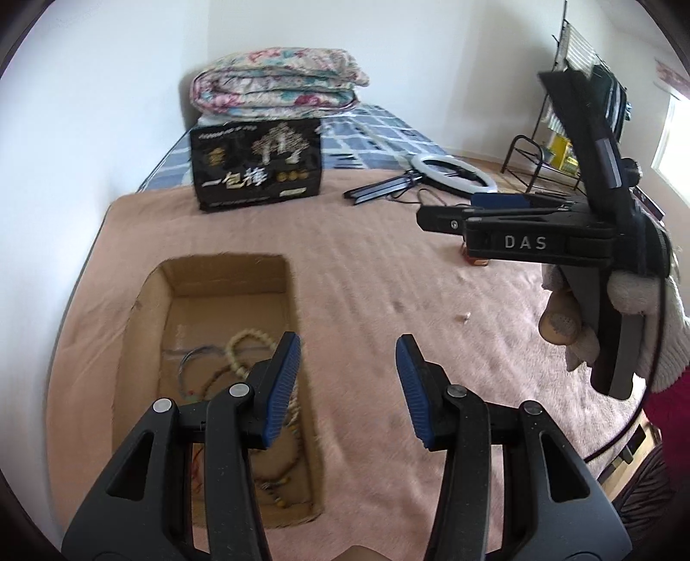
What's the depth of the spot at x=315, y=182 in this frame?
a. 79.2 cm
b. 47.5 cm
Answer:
b.
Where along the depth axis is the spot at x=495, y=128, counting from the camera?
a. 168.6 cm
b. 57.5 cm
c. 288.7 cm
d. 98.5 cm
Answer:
a.
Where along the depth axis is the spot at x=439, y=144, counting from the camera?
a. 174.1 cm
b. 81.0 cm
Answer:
a.
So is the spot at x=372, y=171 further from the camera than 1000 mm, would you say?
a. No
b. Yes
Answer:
a.
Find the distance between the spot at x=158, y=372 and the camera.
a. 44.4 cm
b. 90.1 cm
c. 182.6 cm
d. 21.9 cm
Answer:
d.
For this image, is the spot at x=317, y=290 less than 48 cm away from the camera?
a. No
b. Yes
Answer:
b.
